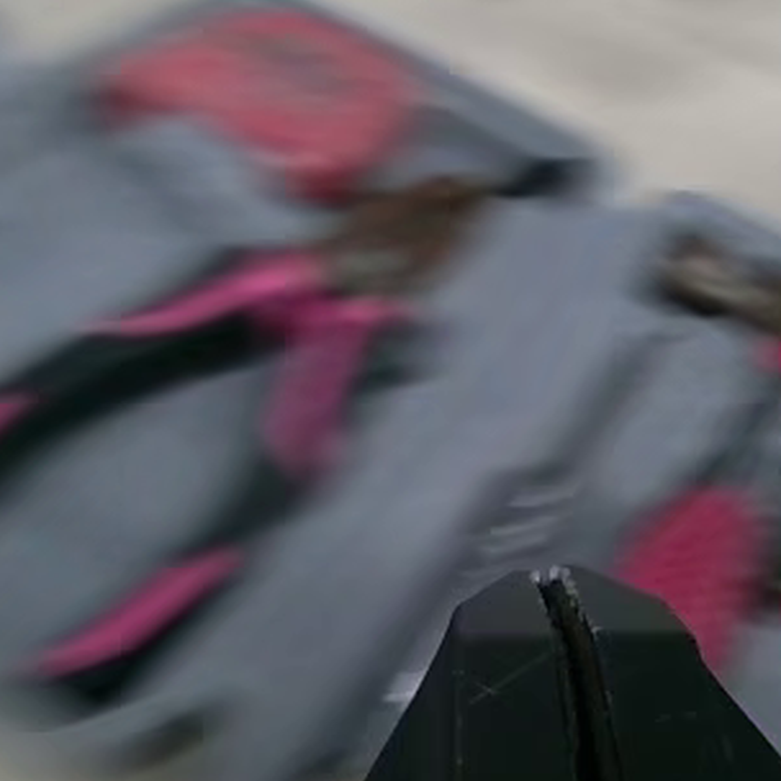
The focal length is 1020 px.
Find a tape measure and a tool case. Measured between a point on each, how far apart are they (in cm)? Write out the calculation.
Tape measure: pixel (286, 83), depth ≈ 24.1 cm
Tool case: pixel (14, 219), depth ≈ 20.3 cm
Offset across the image ≈ 6.6 cm
Depth offset = 24.1 - 20.3 = 3.8 cm
Total distance = √(offset across the image² + depth offset²) = √(6.6² + 3.8²) = 7.6 cm
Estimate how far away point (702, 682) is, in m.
0.07
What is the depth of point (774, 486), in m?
0.20
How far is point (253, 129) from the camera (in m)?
0.23
